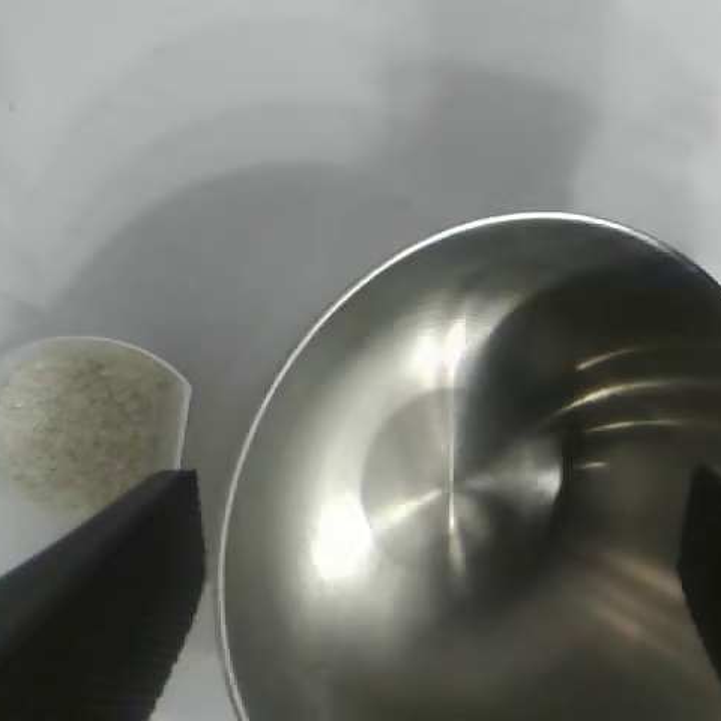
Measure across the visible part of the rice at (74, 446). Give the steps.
Actual size: about 6.1 cm
Edge pixels: (64, 511), (92, 344)
Size in pixels = sqrt((92 - 64)^2 + (511 - 344)^2) = 169 px
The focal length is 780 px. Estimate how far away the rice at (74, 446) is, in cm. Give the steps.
Depth = focal length * actual size / size in pixels = 780 * 6.1 / 169 = 28.2 cm
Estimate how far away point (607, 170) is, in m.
0.369
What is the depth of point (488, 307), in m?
0.305
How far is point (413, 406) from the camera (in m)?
0.321
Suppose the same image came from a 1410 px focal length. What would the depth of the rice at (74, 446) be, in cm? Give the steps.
Depth = focal length * actual size / size in pixels = 1410 * 6.1 / 169 = 50.9 cm
